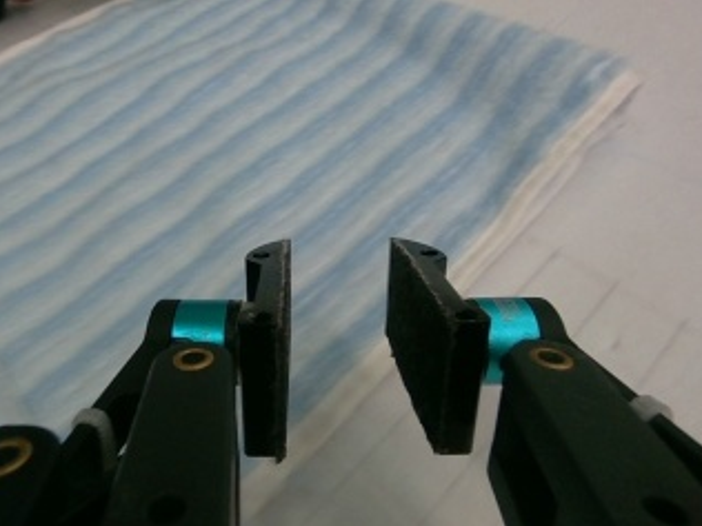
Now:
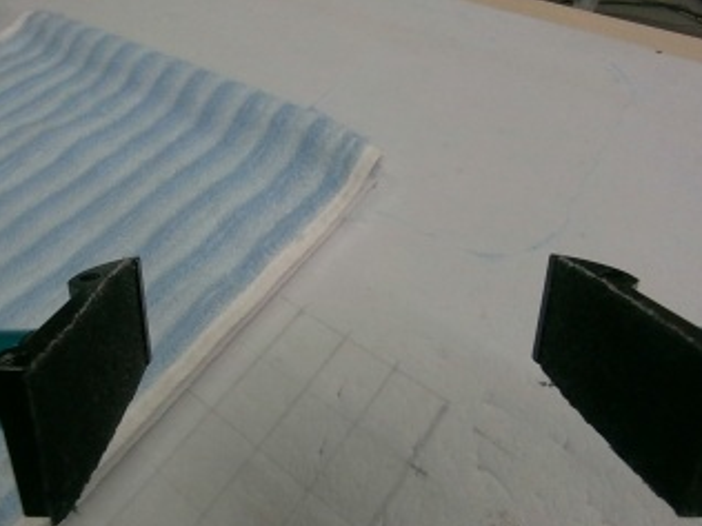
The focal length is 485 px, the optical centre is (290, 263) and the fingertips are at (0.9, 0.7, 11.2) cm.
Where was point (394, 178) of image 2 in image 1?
[645, 119]
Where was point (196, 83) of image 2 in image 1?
[404, 4]
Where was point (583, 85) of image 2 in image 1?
out of view
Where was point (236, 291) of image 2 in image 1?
[480, 226]
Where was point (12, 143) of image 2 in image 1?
[215, 64]
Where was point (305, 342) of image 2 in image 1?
[566, 286]
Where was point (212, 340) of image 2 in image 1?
[461, 276]
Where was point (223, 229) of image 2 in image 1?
[456, 165]
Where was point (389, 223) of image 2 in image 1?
[647, 167]
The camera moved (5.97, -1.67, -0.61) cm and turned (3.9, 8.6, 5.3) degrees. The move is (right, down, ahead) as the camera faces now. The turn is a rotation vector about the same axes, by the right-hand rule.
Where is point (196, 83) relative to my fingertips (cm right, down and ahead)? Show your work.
In image 1: (404, 4)
Lens distortion: small
Without the rotation = (404, 4) rotated by (-3.9, -8.6, -5.3) degrees = (305, 44)
Shift in x = 305 - 196 = 109 px
Pixels from centre = 305 - 290 = 15 px
Depth = (focal length * move right - pixels from centre * move ahead) / shift = (485 * 5.97 - 15 * (-0.61)) / 109 = (2895.45 - (-9.15)) / 109 = 2904.6 / 109 = 26.6 cm
Right of the camera = (x - centre x) * depth / focal length = (196 - 290) * 26.6 / 485 = -5.2 cm
Down from the camera = (y - centre y) * depth / focal length = (83 - 263) * 26.6 / 485 = -9.9 cm
Offset = (right, down, depth) - fingertips = (-5.2, -9.9, 26.6) - (0.9, 0.7, 11.2) = (-6.1, -10.6, 15.4) cm
If I closed now, would that point be between the fingertips? no
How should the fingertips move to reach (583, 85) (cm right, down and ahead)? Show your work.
In image 1: out of view, so can't triangulate
Depth ~ 25.8 cm
Right of the camera ~ 15.8 cm
Down from the camera ~ -9.6 cm
Offset = (right, down, depth) - fingertips = (15.8, -9.6, 25.8) - (0.9, 0.7, 11.2) = (14.9, -10.3, 14.6) cm
If I closed now, would that point be between the fingertips? no
